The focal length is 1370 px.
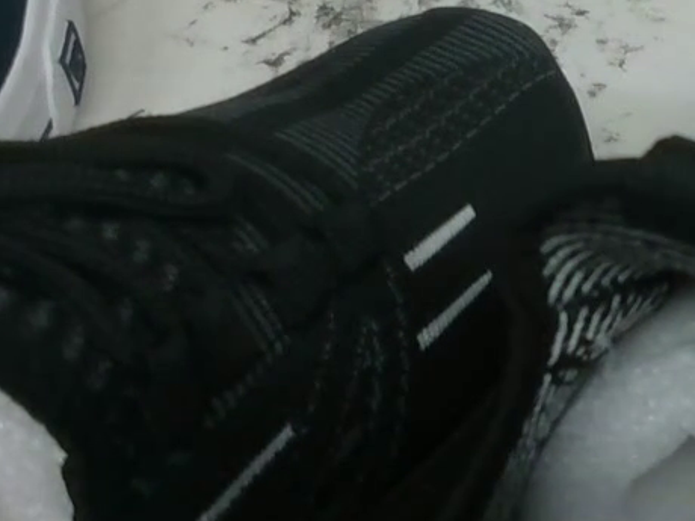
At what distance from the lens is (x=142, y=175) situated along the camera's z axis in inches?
8.27

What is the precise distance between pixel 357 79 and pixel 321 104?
16mm

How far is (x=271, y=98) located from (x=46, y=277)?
9.1 cm

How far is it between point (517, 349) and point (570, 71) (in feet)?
0.634

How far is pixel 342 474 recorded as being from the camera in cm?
21.1

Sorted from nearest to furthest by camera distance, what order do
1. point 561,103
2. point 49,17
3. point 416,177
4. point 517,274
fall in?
point 517,274
point 416,177
point 561,103
point 49,17

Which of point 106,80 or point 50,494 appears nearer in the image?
point 50,494

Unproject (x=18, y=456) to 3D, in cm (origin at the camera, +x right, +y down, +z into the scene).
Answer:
(-4.0, 2.4, 17.9)

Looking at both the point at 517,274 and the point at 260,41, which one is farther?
the point at 260,41

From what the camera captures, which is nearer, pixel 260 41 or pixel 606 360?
pixel 606 360

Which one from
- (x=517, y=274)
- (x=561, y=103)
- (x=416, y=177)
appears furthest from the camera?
(x=561, y=103)

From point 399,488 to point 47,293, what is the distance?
78 millimetres

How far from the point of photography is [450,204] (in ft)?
0.801

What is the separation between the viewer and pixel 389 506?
0.230 m

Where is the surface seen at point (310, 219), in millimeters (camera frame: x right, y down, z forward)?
(-6, -6, 217)

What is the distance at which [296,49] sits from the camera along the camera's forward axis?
37.0 centimetres

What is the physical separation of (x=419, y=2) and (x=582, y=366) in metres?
0.214

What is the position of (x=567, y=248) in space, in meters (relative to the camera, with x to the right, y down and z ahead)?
(0.028, -0.002, 0.172)

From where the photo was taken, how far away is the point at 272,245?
209 mm

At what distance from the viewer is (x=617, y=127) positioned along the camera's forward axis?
1.110 feet

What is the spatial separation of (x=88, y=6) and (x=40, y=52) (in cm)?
6.3

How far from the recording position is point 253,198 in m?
0.215

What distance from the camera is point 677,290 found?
0.185 meters
